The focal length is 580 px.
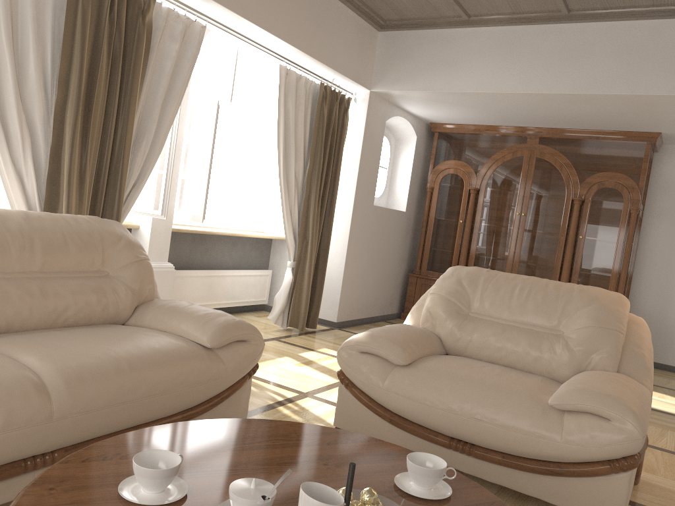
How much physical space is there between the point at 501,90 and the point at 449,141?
5.71ft

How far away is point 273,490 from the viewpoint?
3.90 ft

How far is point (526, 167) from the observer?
6195 millimetres

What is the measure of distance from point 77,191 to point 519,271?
4.56 m

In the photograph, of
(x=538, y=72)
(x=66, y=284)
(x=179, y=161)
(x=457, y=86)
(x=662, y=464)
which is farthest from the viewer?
(x=457, y=86)

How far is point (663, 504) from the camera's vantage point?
2609 millimetres

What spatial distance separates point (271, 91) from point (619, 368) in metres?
4.32

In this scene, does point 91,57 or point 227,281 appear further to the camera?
point 227,281

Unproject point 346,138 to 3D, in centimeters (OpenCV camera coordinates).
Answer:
(9, -111, 566)

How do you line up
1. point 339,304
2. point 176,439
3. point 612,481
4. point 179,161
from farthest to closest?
point 339,304, point 179,161, point 612,481, point 176,439

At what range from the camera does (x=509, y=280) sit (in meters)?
3.06

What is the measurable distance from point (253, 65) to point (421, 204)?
2.73m

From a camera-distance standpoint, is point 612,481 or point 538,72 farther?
point 538,72

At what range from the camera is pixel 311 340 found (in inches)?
195

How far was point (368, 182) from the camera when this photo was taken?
5.78 metres

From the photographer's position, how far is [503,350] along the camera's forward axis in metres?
2.84

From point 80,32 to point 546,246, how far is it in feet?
15.6

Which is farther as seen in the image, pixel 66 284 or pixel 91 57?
pixel 91 57

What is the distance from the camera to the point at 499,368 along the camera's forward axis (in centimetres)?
269

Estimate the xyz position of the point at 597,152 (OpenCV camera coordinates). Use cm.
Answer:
(260, -101, 585)

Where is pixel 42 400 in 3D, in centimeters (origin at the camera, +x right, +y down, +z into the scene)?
(-88, 44, 174)

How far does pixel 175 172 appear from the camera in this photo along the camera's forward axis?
14.2 ft

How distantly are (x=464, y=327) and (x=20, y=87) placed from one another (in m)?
2.55
